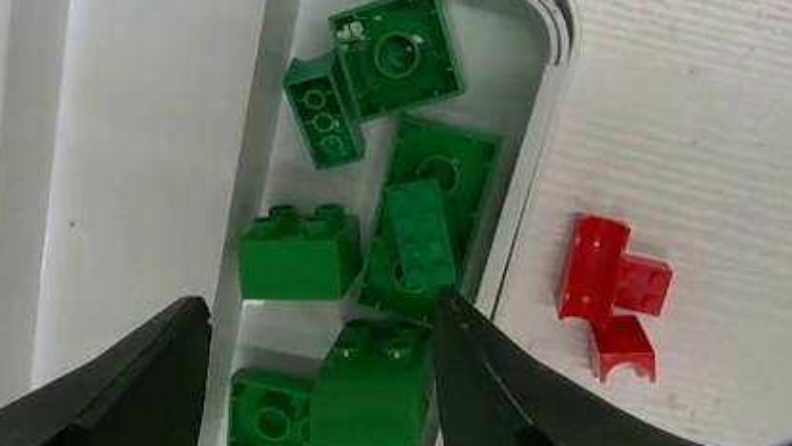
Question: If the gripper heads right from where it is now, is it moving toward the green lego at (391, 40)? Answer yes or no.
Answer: yes

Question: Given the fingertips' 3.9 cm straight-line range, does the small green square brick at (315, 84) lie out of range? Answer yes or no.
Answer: yes

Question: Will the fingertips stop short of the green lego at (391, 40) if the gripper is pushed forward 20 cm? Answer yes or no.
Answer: no

